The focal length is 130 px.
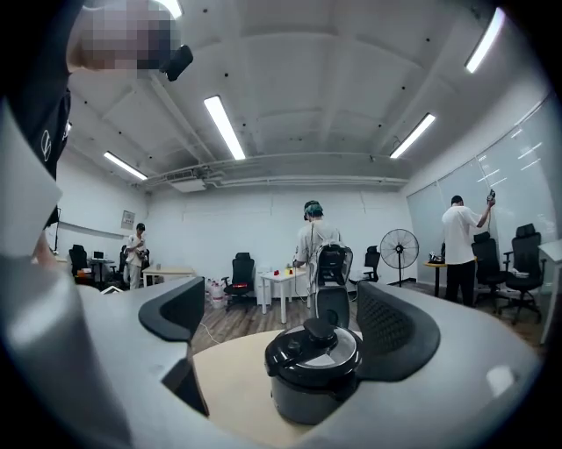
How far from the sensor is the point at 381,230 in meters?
3.041

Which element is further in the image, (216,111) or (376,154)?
(376,154)

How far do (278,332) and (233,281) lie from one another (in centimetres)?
246.9

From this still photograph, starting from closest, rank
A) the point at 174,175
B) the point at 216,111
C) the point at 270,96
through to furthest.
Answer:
the point at 216,111 < the point at 270,96 < the point at 174,175

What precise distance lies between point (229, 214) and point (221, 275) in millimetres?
1583

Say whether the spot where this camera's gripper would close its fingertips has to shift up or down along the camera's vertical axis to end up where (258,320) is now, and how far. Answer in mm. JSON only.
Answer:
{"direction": "down", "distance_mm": 1694}

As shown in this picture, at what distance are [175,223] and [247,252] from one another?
249.9 cm

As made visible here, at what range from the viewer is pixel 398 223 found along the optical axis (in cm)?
303.2

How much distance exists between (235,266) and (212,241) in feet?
3.115

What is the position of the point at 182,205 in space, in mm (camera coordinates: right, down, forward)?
(-3023, -423, 3535)

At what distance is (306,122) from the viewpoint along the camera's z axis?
254.4 centimetres

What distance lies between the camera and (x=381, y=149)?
113.50 inches

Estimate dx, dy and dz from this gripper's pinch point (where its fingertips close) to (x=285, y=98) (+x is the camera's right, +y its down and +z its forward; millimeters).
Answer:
(113, -2336, 1877)

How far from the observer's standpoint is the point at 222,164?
3.121 metres

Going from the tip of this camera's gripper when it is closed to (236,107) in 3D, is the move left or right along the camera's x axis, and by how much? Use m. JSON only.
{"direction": "left", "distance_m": 0.827}

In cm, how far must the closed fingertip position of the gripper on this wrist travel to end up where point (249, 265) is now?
299.1

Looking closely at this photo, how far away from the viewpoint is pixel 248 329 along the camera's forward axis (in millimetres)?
1652

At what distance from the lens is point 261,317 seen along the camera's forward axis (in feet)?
6.696

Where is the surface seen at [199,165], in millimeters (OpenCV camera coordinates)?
(-1745, -1175, 2502)

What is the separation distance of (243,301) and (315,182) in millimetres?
3311

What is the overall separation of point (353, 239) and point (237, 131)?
3.771 m

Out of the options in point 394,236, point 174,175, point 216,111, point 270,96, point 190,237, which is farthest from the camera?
point 190,237

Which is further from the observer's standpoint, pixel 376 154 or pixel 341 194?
pixel 341 194

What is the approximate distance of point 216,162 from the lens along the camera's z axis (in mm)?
2510

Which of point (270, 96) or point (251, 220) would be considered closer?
point (270, 96)

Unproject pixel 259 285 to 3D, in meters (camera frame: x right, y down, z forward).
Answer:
(-0.444, 1.417, 2.640)

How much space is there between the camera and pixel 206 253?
3126 mm
